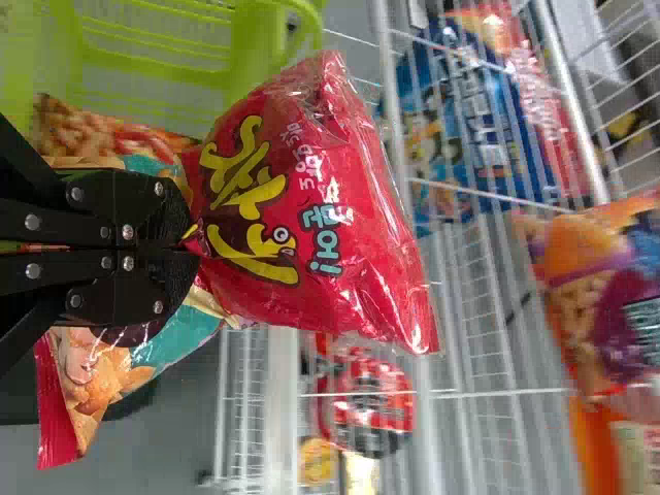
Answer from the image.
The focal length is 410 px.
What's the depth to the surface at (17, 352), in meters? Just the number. 0.095
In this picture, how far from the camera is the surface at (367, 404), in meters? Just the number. 0.597
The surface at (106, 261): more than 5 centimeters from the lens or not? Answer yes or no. yes
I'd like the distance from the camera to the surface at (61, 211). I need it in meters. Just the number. 0.103
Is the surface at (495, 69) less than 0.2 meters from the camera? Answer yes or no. no
